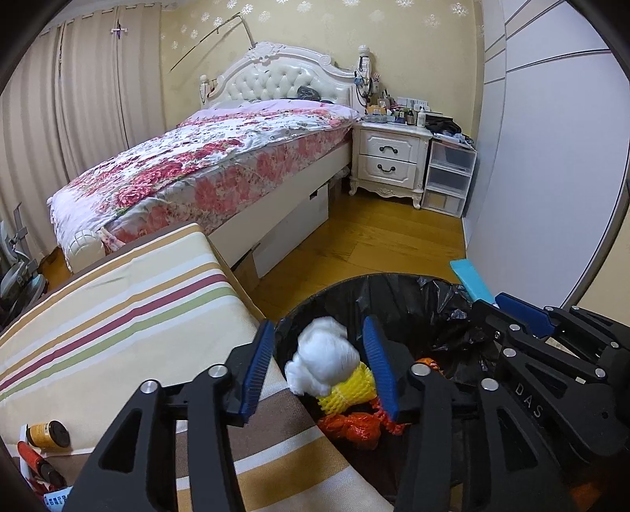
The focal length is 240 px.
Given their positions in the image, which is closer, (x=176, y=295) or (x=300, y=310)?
(x=176, y=295)

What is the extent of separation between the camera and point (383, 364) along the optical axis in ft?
0.27

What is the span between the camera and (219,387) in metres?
0.07

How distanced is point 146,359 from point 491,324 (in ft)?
0.79

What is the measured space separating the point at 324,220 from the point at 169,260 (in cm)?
128.3

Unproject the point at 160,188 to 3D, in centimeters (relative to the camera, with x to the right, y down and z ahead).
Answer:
(-39.3, -18.8, 48.6)

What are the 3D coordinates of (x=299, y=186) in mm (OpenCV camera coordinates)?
(-91, -367, 1102)

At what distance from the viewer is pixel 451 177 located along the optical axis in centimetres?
141.6

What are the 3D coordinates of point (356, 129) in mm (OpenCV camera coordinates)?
(260, -908, 1437)

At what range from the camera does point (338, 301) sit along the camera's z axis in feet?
0.99

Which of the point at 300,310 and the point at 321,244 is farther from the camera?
the point at 321,244

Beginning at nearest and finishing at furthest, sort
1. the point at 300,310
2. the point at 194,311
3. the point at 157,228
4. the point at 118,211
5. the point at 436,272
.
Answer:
the point at 194,311 → the point at 300,310 → the point at 118,211 → the point at 157,228 → the point at 436,272

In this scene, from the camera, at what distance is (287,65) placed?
158.4cm

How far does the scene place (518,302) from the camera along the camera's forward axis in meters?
0.13

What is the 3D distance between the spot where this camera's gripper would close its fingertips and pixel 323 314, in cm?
16.3

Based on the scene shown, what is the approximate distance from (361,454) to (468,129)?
208.1 centimetres

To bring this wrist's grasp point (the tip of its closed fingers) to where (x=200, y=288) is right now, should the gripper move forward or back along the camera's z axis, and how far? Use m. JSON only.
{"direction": "forward", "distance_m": 0.069}

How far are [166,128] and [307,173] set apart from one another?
2.56 metres

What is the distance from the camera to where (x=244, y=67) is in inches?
67.55

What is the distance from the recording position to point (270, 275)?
3.747 ft

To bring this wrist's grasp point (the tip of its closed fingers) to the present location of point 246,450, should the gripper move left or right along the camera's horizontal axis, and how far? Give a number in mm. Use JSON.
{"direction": "left", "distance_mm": 40}

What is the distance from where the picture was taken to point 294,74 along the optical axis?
1.61m

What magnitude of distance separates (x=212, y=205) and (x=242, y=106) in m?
1.69

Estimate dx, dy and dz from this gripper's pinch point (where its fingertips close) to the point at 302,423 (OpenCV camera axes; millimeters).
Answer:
(-9, 56, -14)

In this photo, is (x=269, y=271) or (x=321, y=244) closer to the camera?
(x=269, y=271)

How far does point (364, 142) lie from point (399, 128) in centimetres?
25.7

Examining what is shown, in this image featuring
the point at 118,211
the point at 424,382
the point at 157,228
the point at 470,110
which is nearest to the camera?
the point at 424,382
